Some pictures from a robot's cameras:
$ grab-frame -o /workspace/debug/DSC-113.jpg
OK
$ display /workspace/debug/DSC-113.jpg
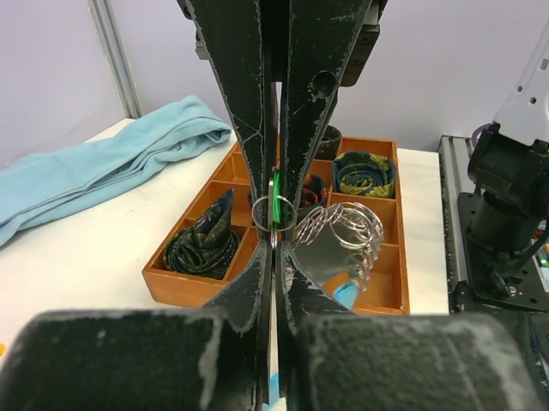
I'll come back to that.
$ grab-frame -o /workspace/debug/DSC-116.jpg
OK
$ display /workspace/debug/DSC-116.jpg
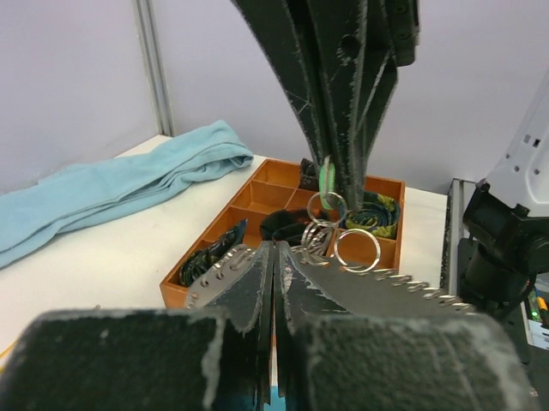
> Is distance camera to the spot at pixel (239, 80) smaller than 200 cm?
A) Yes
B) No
A) Yes
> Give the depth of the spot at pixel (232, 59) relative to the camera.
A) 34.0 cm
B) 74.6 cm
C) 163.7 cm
B) 74.6 cm
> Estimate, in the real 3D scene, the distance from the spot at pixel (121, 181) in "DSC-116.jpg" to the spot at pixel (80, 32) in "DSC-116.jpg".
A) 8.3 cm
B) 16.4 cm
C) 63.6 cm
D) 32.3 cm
D) 32.3 cm
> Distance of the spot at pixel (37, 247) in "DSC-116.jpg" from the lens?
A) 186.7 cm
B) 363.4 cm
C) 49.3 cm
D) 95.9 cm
C) 49.3 cm
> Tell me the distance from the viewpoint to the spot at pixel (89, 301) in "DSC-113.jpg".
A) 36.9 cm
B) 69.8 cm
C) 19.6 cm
A) 36.9 cm
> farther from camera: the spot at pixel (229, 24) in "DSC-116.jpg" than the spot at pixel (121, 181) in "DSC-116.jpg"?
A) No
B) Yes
B) Yes
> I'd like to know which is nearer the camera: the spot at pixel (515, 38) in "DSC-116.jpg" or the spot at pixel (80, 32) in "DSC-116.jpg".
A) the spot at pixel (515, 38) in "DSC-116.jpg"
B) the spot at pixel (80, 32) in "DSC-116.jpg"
A) the spot at pixel (515, 38) in "DSC-116.jpg"
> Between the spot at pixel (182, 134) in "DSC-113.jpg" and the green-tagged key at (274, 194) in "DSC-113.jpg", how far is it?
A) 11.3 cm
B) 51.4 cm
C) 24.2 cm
B) 51.4 cm
